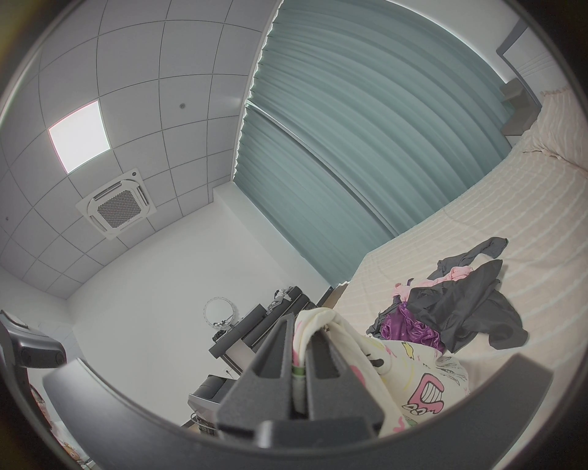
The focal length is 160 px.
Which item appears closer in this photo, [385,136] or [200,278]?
[385,136]

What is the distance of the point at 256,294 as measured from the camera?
259.4 centimetres

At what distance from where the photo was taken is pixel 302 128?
156.6cm

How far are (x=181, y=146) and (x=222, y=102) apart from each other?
0.788 metres

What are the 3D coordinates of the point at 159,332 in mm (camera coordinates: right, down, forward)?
(-2086, 1521, 1754)

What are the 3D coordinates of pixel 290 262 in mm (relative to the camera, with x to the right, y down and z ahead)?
(-47, 462, 2696)

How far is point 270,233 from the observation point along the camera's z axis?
281.9 cm

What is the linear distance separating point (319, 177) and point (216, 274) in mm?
2235

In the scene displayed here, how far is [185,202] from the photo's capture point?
8.254 ft

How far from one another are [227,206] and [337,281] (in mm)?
2402

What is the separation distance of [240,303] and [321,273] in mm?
1485

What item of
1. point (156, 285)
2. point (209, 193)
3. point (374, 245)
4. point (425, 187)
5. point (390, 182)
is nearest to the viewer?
point (425, 187)

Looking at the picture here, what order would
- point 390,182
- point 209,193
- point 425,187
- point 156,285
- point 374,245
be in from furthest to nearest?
point 209,193
point 156,285
point 374,245
point 390,182
point 425,187

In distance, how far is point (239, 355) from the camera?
198.3cm

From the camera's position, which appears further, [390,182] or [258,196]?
[258,196]

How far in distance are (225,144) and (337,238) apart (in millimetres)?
2274

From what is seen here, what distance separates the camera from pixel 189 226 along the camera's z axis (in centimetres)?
270.0

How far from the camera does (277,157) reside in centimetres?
203.2

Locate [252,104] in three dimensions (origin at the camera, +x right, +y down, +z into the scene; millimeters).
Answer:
(-559, -1786, 1758)

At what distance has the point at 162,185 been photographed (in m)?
1.853

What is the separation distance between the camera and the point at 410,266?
749 mm

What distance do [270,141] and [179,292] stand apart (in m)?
2.706

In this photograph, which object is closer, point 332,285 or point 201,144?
point 201,144
